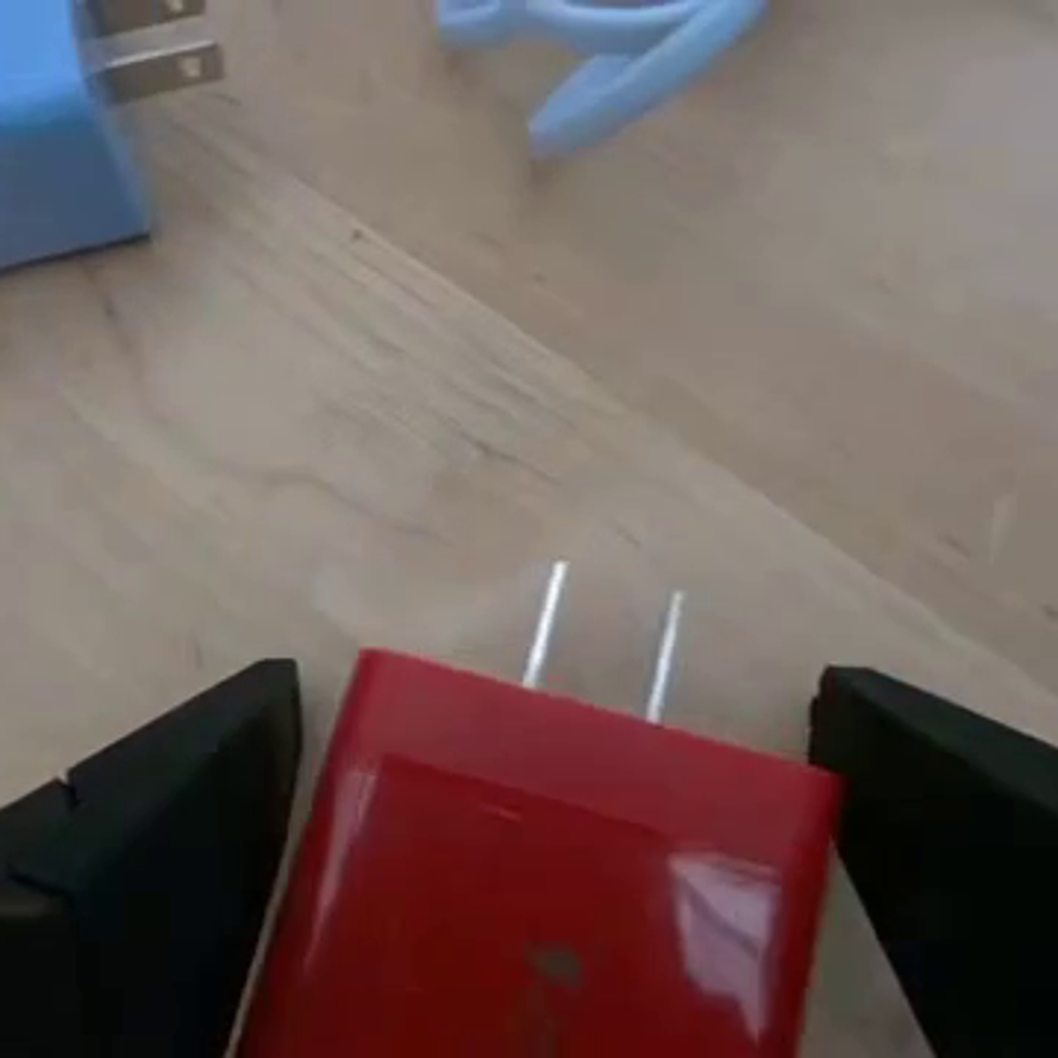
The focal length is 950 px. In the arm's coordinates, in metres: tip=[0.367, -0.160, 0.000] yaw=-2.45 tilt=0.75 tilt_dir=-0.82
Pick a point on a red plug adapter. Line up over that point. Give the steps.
Red plug adapter: pixel (539, 865)
Where the gripper would land: (549, 696)
Offset right in the image ≈ -0.003 m
Offset up in the image ≈ -0.019 m
Image right, in the arm's axes = (cos(yaw), sin(yaw)) = (cos(-2.45), sin(-2.45)) = (-0.770, -0.638)
Image up, in the arm's axes = (-sin(yaw), cos(yaw)) = (0.638, -0.770)
Move = offset right * image right + offset up * image up = -0.003 * (-0.770, -0.638) + (-0.019) * (0.638, -0.770) = (-0.010, 0.017) m
Target = tip + move = (0.367, -0.160) + (-0.010, 0.017) = (0.357, -0.143) m
Length of the move = sqrt((-0.010)^2 + 0.017^2) = 0.01972 m
Already lined up (within 0.02 m)? 0.01972 < 0.02, so yes
